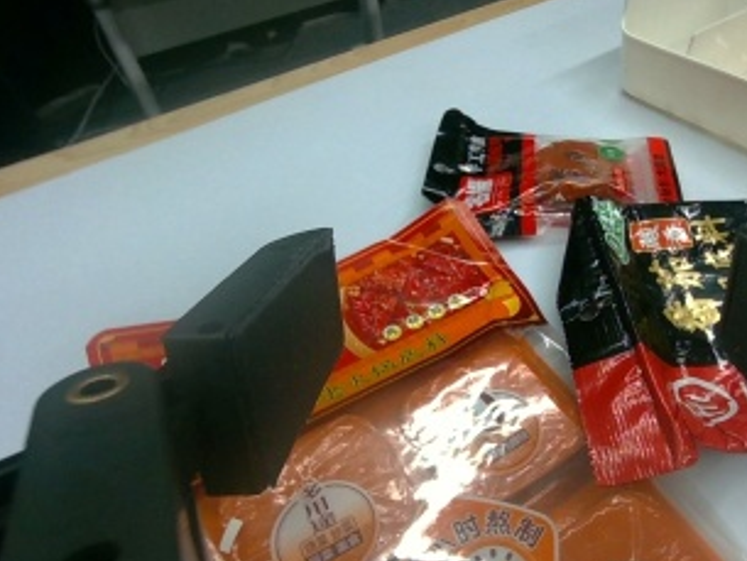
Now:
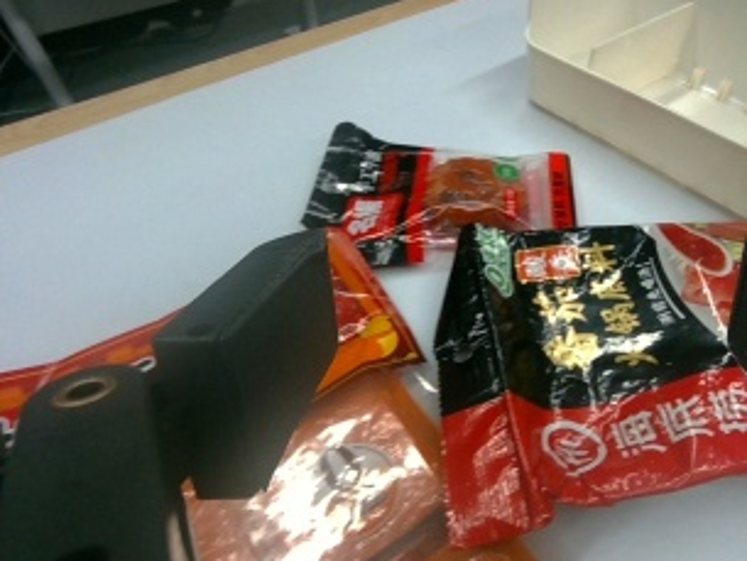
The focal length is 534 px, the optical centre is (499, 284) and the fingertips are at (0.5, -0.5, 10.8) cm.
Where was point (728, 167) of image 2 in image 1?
out of view
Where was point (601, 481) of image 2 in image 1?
[739, 430]
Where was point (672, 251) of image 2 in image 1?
out of view
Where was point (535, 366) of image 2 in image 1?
[658, 327]
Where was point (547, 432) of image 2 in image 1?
[677, 387]
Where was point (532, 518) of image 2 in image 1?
[677, 459]
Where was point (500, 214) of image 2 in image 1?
[611, 189]
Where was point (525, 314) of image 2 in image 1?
[643, 281]
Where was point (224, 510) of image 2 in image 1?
[377, 443]
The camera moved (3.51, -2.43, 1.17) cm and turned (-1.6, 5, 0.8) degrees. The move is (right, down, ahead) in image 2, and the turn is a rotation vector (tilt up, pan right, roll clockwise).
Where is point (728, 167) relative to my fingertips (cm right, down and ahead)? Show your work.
In image 1: out of view, so can't triangulate
Depth ≈ 31.2 cm
Right of the camera = (x - centre x) · depth / focal length = (728 - 499) · 31.2 / 534 = 13.4 cm
Down from the camera = (y - centre y) · depth / focal length = (167 - 284) · 31.2 / 534 = -6.8 cm
From the fingertips = (right, down, depth) - fingertips = (13.4, -6.8, 31.2) - (0.5, -0.5, 10.8) = (12.9, -6.3, 20.4) cm
Between the fingers? no
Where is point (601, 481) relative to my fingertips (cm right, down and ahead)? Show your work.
In image 1: (739, 430)
Lens distortion: small
With the camera's turn undone = (739, 430) rotated by (1.6, -5, -0.8) degrees = (685, 406)
Parallax in x = 685 - 601 = 84 px
Pixels from centre = 685 - 499 = 186 px
Depth = (focal length · move right - pixels from centre · move ahead) / parallax = (534 · 3.51 - 186 · 1.17) / 84 = (1874.34 - 217.62) / 84 = 1656.72 / 84 = 19.7 cm
Right of the camera = (x - centre x) · depth / focal length = (601 - 499) · 19.7 / 534 = 3.8 cm
Down from the camera = (y - centre y) · depth / focal length = (481 - 284) · 19.7 / 534 = 7.3 cm
From the fingertips = (right, down, depth) - fingertips = (3.8, 7.3, 19.7) - (0.5, -0.5, 10.8) = (3.3, 7.8, 8.9) cm
Between the fingers? no
